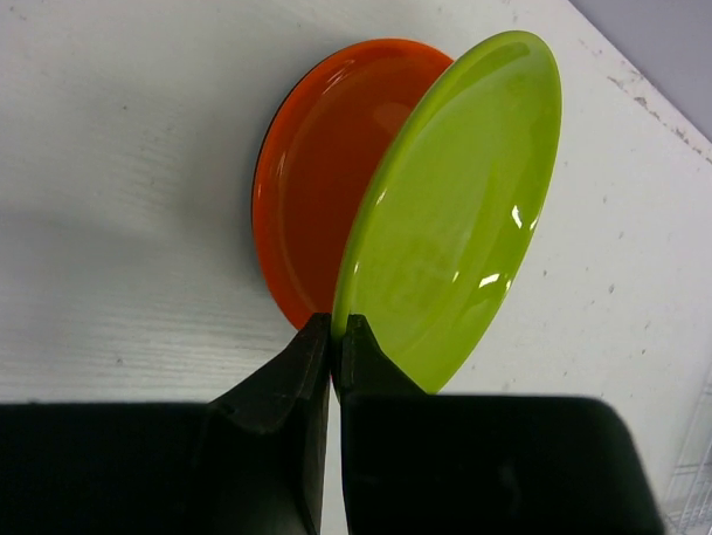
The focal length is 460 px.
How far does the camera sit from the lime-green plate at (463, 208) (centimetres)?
Around 20.0 centimetres.
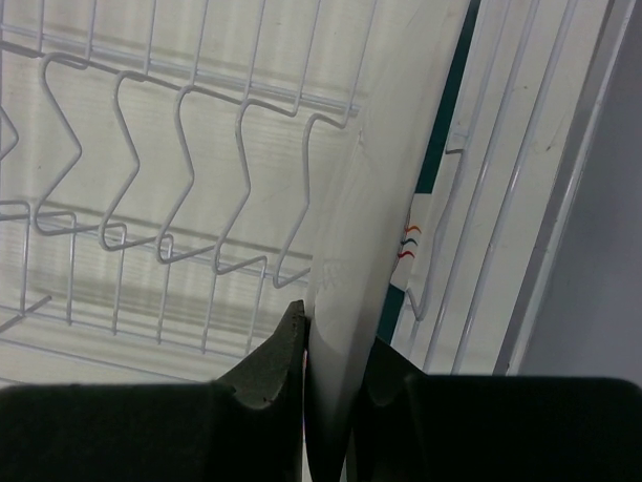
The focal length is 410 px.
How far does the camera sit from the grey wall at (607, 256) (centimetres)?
Around 27.4 centimetres.
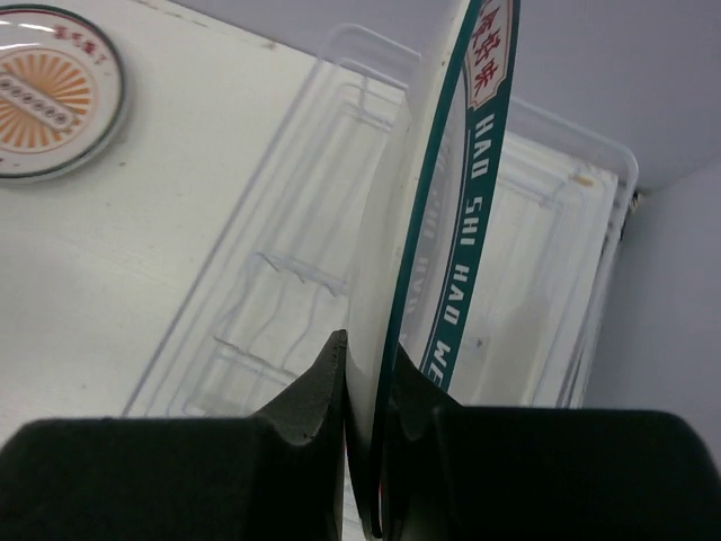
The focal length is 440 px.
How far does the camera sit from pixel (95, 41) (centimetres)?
Around 48.9 centimetres.
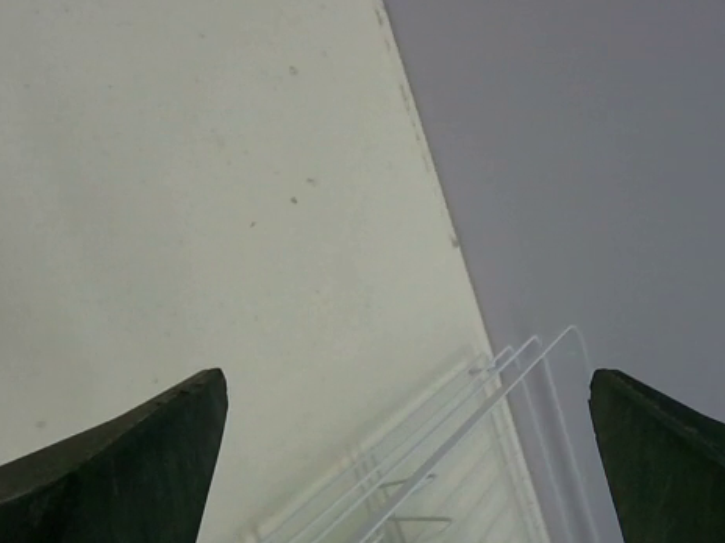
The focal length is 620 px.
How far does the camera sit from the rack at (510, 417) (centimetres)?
Around 65.0 centimetres.
